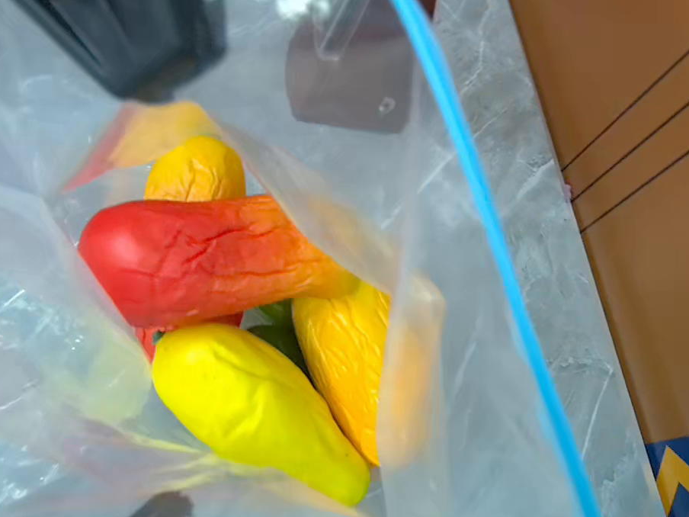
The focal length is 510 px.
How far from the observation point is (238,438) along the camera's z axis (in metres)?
0.252

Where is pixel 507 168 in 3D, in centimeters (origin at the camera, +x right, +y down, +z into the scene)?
(17.0, -8.7, 50.1)

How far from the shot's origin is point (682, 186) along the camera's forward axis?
399mm

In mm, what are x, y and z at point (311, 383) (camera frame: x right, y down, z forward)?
(-14, 62, 289)

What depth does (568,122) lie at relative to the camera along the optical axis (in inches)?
21.04

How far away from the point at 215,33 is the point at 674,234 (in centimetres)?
45.8

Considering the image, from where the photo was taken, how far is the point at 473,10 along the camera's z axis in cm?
58.3

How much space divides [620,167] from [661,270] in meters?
0.106

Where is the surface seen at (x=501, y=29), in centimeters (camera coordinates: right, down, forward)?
(19.3, -26.0, 58.5)

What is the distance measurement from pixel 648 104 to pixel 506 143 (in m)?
0.142

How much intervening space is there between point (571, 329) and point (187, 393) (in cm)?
33.9

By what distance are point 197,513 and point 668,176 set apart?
43.1cm

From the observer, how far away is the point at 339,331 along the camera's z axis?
0.276 m

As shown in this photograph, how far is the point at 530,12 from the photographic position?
0.598 meters

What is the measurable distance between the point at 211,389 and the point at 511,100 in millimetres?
440

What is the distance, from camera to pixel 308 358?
0.289 meters

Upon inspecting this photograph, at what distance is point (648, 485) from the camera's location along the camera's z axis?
407mm

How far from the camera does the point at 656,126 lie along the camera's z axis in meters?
0.422
